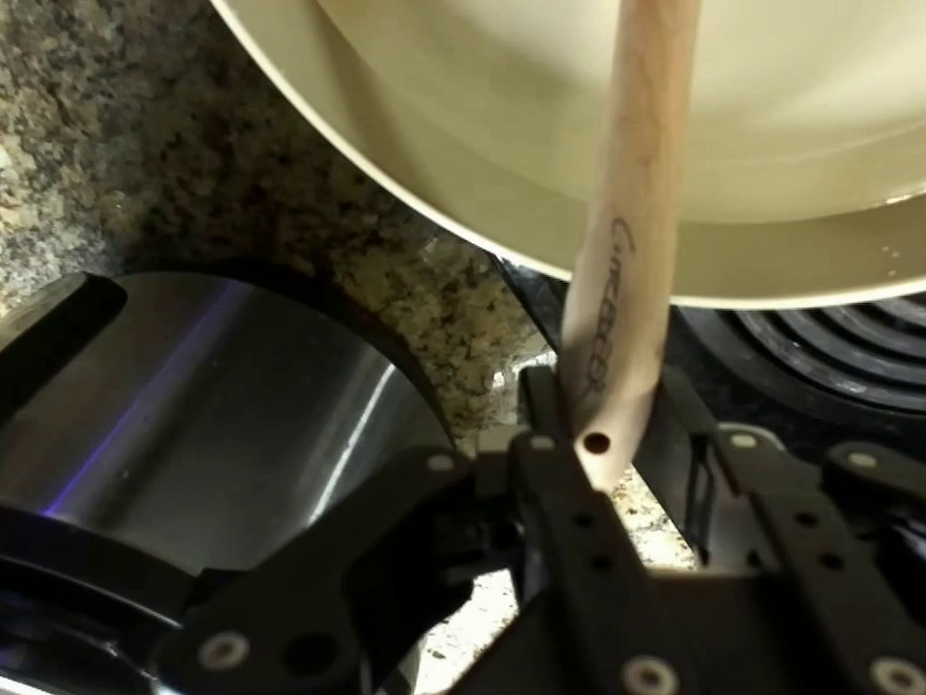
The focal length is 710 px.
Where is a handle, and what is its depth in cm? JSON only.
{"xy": [624, 281], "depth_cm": 14.9}
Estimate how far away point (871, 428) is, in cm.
28.2
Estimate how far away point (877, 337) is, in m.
0.248
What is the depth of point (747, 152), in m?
0.206
